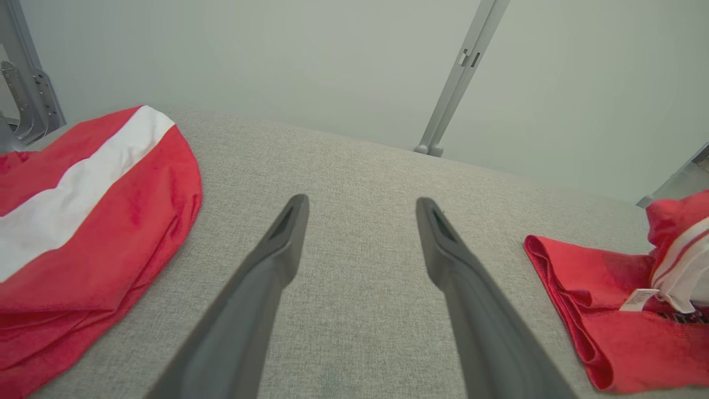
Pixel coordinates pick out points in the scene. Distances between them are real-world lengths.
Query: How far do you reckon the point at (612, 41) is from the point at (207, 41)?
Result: Around 0.946 m.
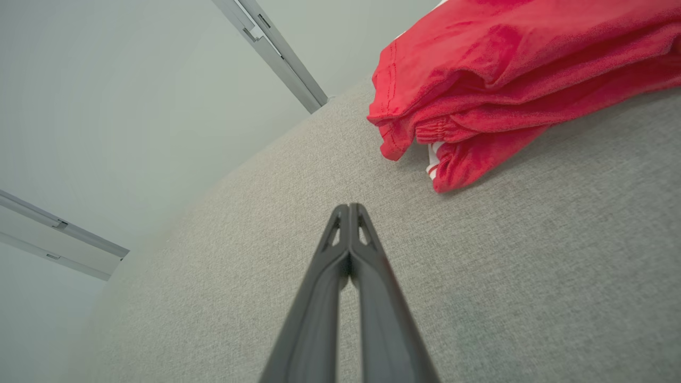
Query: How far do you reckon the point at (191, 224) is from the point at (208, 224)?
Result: Around 0.073 m.
